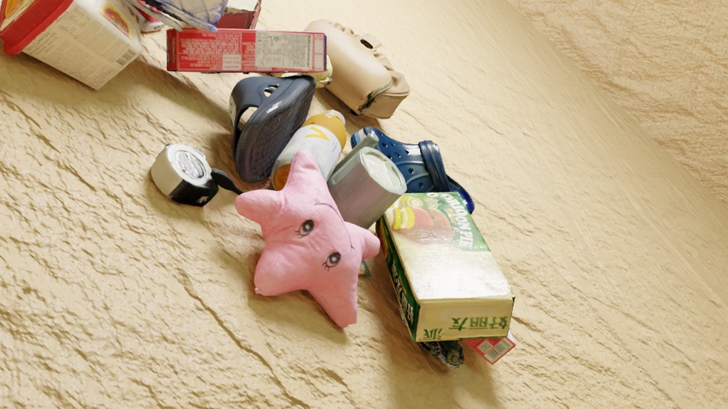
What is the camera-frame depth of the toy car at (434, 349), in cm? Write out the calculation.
Edges: (399, 312), (464, 357)
Actual span across the view ≈ 9.6 cm
Span in the image = √((464 - 399)² + (357 - 312)²) = 79 px
Focal length ≈ 790 px
Depth = focal length · actual span / span in the image = 790 · 9.6 / 79 = 96.0 cm
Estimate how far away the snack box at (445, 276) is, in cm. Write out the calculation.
Edges: (425, 192), (466, 339)
Actual span across the view ≈ 18.8 cm
Span in the image = √((466 - 425)² + (339 - 192)²) = 153 px
Depth = focal length · actual span / span in the image = 790 · 18.8 / 153 = 97.1 cm
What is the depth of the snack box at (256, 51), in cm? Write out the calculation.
Edges: (166, 49), (326, 53)
Actual span across the view ≈ 20.9 cm
Span in the image = √((326 - 166)² + (53 - 49)²) = 160 px
Depth = focal length · actual span / span in the image = 790 · 20.9 / 160 = 103.2 cm
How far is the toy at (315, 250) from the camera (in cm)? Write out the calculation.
Edges: (249, 190), (355, 322)
Actual span across the view ≈ 18.7 cm
Span in the image = √((355 - 249)² + (322 - 190)²) = 169 px
Depth = focal length · actual span / span in the image = 790 · 18.7 / 169 = 87.4 cm
